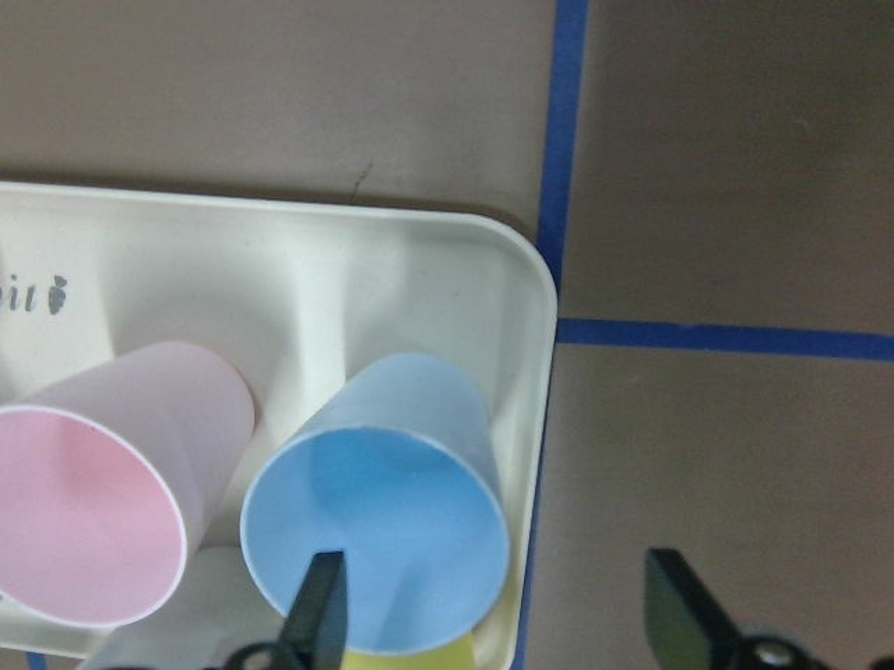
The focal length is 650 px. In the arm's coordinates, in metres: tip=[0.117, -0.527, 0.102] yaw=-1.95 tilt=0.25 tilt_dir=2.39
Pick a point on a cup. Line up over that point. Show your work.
Cup: pixel (88, 552)
Going straight down, the gripper lands at: (505, 403)
Gap right in the image ≈ -0.127 m
Gap up in the image ≈ -0.021 m
Image right, in the arm's axes = (cos(yaw), sin(yaw)) = (cos(-1.95), sin(-1.95)) = (-0.370, -0.929)
Image up, in the arm's axes = (-sin(yaw), cos(yaw)) = (0.929, -0.370)
Move = gap right × image right + gap up × image up = -0.127 × (-0.370, -0.929) + (-0.021) × (0.929, -0.370) = (0.027, 0.126) m
Target = tip + move = (0.117, -0.527) + (0.027, 0.126) = (0.144, -0.401) m
Distance to move = √(0.027² + 0.126²) = 0.129 m
Lined up before moving (within 0.02 m)? 0.129 ≥ 0.02, so no
